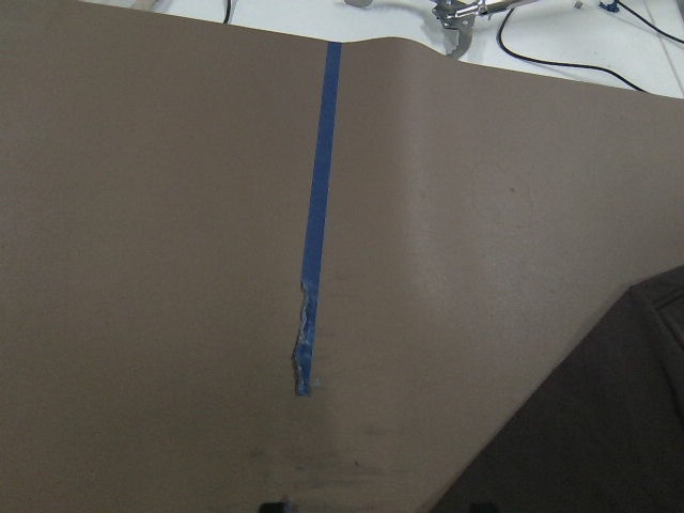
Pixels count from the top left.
Prompt: Need depth of the surface at (x=442, y=227) from the camera.
Response: I'd estimate 293 mm.

Prompt: Need depth of the surface at (x=331, y=357) from the camera.
Response: I'd estimate 244 mm.

Prompt: Need depth of the surface at (x=106, y=278) from the camera.
Response: I'd estimate 248 mm.

Prompt: Need depth of the surface at (x=466, y=437) from the camera.
Response: I'd estimate 233 mm.

Prompt: Need depth of the surface at (x=102, y=196) from the camera.
Response: I'd estimate 272 mm.

Prompt: Need depth of the surface at (x=208, y=291) from the camera.
Response: I'd estimate 253 mm.

Prompt: Depth of the surface at (x=268, y=141) from the viewer?
Response: 308 mm or so.

Prompt: what is distance between the surface at (x=331, y=357) and the surface at (x=106, y=278)
Response: Estimated: 119 mm.

